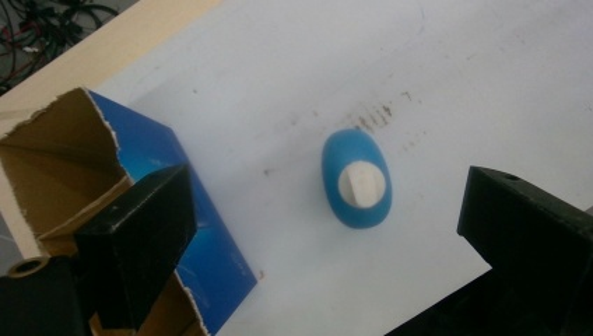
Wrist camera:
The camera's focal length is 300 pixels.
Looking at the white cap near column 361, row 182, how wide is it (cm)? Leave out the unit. 3
